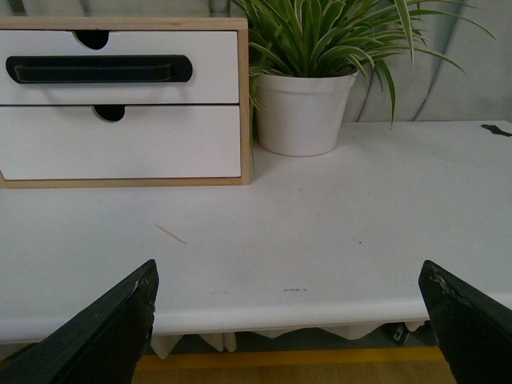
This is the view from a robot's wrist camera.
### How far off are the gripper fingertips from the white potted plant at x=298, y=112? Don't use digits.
forty-three centimetres

